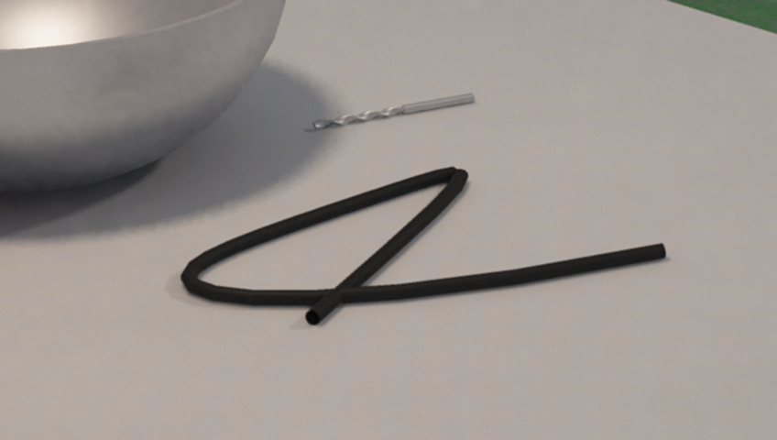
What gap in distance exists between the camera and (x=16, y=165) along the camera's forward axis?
100.0cm

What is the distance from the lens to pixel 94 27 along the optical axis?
44.50 inches

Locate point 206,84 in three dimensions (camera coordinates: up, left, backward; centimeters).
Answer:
(4.6, 6.1, -100.6)

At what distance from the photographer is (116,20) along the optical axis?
112.9 cm

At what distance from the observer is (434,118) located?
1.09 m

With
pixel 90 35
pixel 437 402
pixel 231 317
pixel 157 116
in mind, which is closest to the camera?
pixel 437 402

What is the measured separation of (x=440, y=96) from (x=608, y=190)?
0.377 ft

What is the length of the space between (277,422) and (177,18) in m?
0.29

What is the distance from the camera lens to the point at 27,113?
38.47 inches

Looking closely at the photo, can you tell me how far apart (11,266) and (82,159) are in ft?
0.16

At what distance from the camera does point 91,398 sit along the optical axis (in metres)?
0.88

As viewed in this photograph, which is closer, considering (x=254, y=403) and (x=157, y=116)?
(x=254, y=403)

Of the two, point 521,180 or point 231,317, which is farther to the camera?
point 521,180

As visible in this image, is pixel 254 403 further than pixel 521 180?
No

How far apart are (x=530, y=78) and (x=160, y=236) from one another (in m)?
0.19

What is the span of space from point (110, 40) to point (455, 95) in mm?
175

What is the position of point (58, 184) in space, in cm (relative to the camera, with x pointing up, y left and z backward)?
(1.2, 11.3, -102.3)

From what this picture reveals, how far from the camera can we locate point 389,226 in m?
1.00

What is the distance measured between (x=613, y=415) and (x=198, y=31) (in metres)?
0.22

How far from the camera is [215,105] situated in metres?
1.02

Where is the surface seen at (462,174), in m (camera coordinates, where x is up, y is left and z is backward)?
(0.016, -0.025, -1.024)

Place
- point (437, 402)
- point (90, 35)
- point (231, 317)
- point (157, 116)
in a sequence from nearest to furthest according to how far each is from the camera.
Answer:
point (437, 402) → point (231, 317) → point (157, 116) → point (90, 35)

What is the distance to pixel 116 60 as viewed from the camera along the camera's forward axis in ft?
3.20
